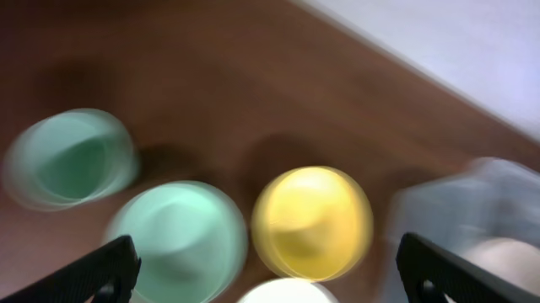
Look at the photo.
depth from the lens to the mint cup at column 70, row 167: 30 centimetres
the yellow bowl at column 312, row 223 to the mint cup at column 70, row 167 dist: 29 centimetres
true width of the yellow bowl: 16 centimetres
